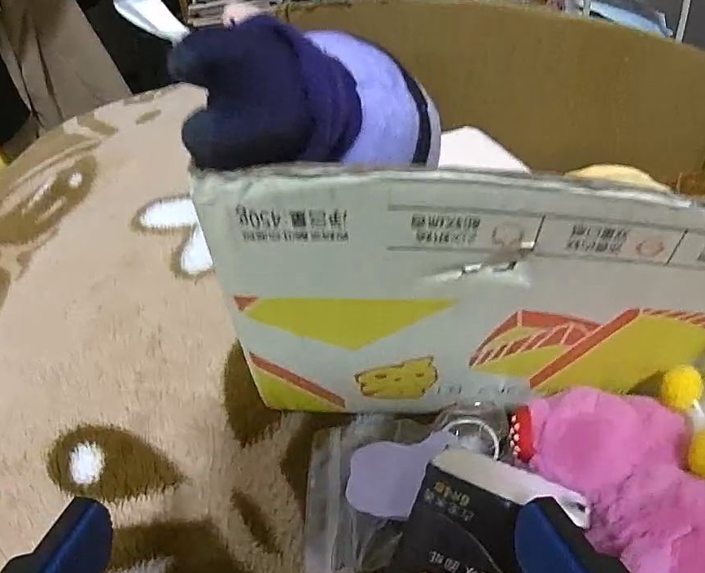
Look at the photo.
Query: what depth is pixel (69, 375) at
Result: 0.207 m
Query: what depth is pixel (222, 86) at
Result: 0.103 m
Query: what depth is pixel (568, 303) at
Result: 0.130 m
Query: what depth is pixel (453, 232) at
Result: 0.113 m
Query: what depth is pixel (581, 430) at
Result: 0.135 m
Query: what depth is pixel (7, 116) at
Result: 0.762 m
